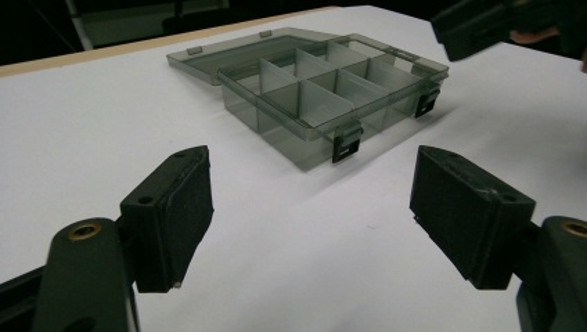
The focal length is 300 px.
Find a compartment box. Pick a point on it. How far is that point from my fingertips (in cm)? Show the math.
Where the fingertips would meet: pixel (320, 171), depth ≈ 11.2 cm
Compartment box: pixel (310, 111), depth ≈ 27.0 cm
Forward = object depth - fingertip depth = 27.0 - 11.2 = 15.8 cm
Right of the fingertips ≈ 0.6 cm
Down from the fingertips ≈ -5.1 cm
Straight-line distance = √(forward² + right² + down²) = √(15.8² + 0.6² + (-5.1)²) = 16.6 cm
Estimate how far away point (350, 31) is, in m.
0.52
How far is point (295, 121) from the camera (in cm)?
21.7
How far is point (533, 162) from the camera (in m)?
0.26
